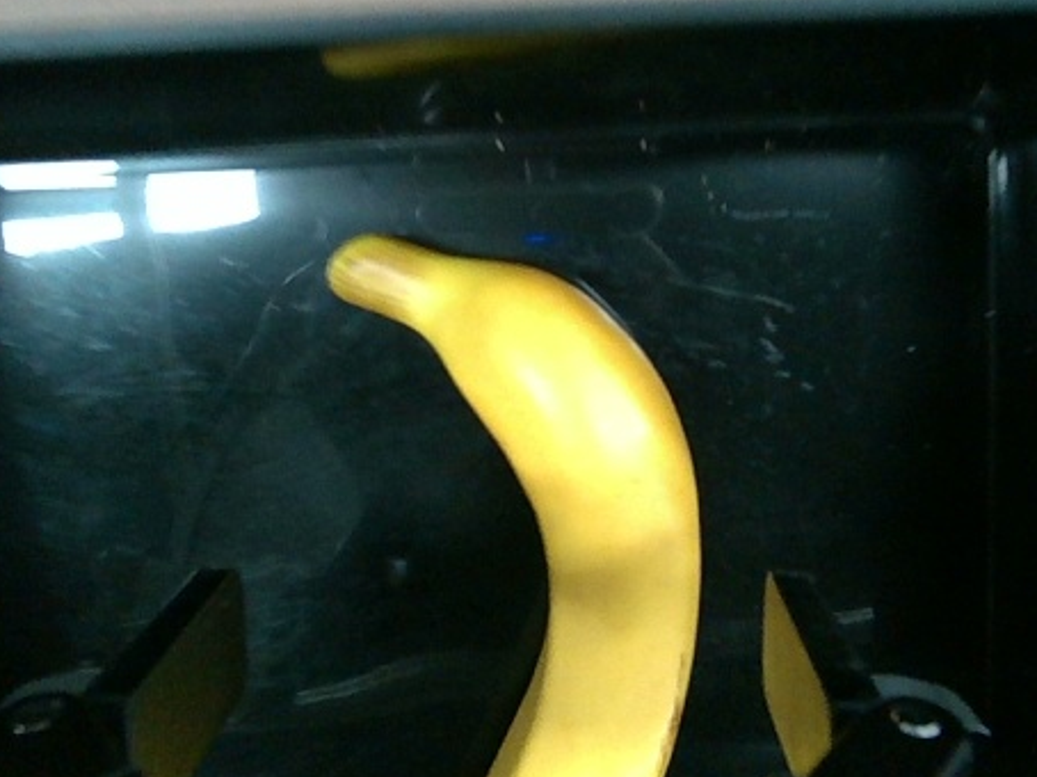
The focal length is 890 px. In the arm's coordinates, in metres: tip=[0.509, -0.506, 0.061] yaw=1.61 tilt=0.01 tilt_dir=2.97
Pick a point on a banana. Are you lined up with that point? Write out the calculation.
Banana: at (569, 396)
Going straight down, the gripper lands at: (519, 511)
Offset right in the image ≈ 0.013 m
Offset up in the image ≈ 0.037 m
Image right, in the arm's axes = (cos(yaw), sin(yaw)) = (cos(1.61), sin(1.61)) = (-0.039, 0.999)
Image up, in the arm's axes = (-sin(yaw), cos(yaw)) = (-0.999, -0.039)
Move = offset right × image right + offset up × image up = 0.013 × (-0.039, 0.999) + 0.037 × (-0.999, -0.039) = (-0.037, 0.012) m
Target = tip + move = (0.509, -0.506) + (-0.037, 0.012) = (0.472, -0.494) m
Distance to move = √((-0.037)² + 0.012²) = 0.039 m
Lined up (within 0.02 m)? 0.039 ≥ 0.02, so no
